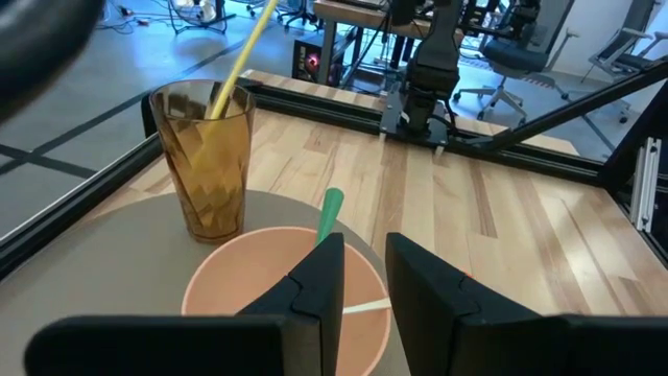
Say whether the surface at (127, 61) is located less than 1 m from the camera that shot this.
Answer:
No.
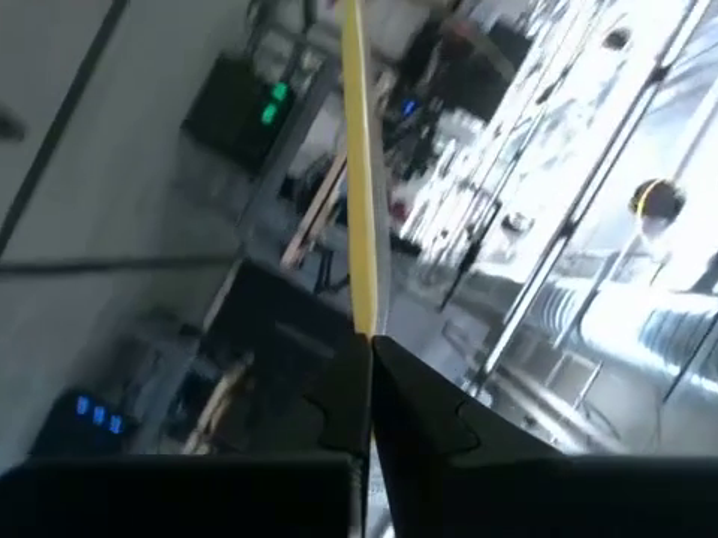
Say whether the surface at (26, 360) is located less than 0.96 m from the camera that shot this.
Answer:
No.
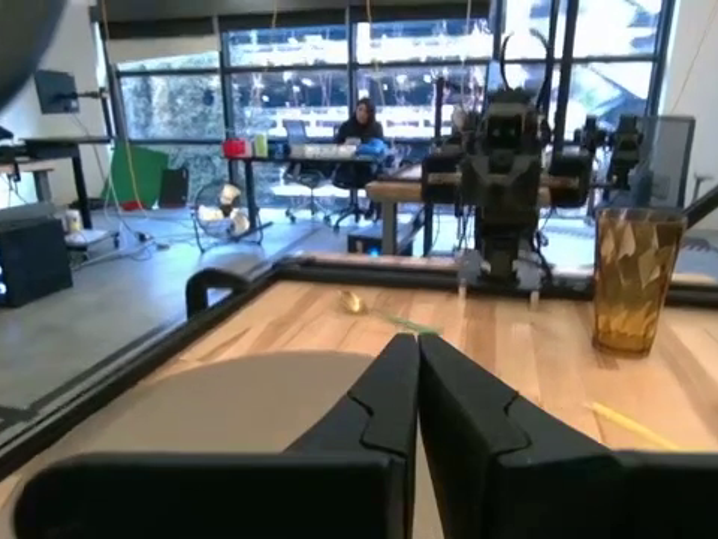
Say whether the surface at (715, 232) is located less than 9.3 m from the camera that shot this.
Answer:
Yes.
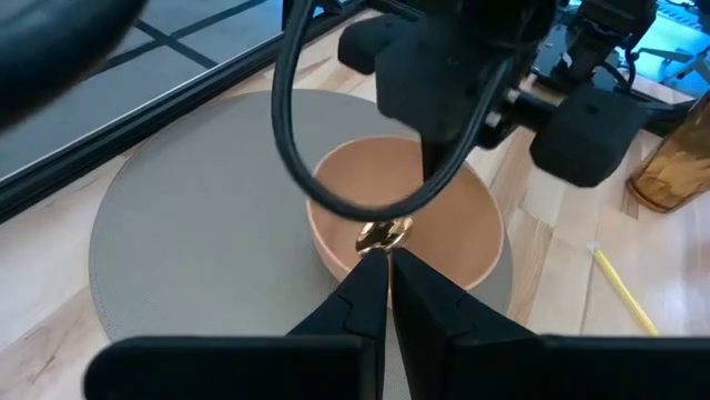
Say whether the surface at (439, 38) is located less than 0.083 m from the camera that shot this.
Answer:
No.
